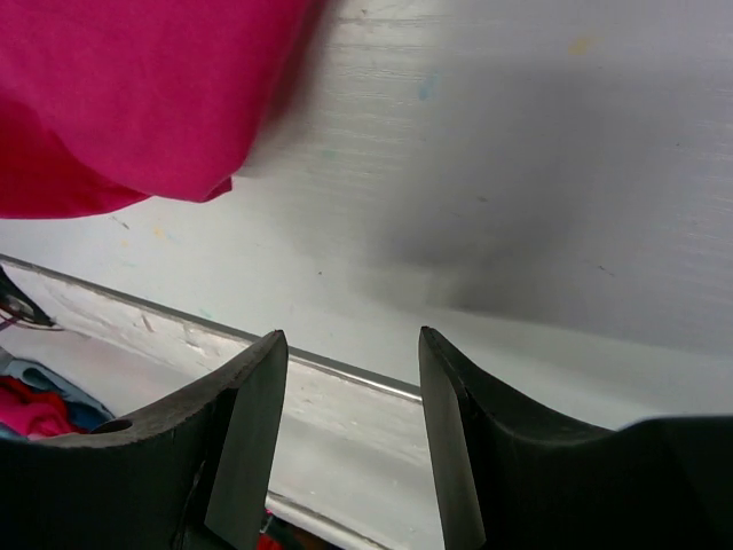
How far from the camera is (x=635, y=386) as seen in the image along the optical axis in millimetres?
147

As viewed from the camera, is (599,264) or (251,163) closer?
(599,264)

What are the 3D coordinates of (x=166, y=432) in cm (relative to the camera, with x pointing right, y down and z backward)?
(-3.0, 2.3, -6.6)

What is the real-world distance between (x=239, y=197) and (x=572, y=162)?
0.360ft

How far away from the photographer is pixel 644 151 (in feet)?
0.30

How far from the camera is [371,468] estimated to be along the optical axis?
34.3 cm

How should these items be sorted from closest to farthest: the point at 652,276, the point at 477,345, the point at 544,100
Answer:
the point at 544,100 → the point at 652,276 → the point at 477,345

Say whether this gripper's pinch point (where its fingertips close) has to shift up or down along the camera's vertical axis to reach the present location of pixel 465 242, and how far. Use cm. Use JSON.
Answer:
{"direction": "up", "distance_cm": 3.0}

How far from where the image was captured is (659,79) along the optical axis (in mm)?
81

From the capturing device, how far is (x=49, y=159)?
15.9 centimetres

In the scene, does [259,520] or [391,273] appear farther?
[391,273]

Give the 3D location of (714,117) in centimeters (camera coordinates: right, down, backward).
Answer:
(6.3, -3.0, -8.2)

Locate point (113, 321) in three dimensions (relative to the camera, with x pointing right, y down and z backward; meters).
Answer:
(-0.188, 0.032, -0.332)

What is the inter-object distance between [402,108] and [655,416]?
138mm

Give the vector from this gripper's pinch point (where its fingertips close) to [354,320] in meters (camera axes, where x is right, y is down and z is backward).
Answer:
(-0.001, -0.002, -0.041)

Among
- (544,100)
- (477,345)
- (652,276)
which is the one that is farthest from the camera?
(477,345)

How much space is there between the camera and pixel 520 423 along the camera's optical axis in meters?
0.07

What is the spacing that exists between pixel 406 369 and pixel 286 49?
0.14 metres

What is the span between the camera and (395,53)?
0.10 m

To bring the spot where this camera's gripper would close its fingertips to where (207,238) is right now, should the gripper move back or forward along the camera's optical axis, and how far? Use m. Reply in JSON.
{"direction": "forward", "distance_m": 0.043}

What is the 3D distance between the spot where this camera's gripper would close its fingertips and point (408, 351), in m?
0.05

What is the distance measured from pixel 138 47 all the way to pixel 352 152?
0.06 metres

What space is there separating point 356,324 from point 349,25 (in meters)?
0.12

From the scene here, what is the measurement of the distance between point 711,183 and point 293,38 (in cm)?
9.5

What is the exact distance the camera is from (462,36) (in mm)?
90

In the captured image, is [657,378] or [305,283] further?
[305,283]

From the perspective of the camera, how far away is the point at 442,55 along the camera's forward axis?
0.10m
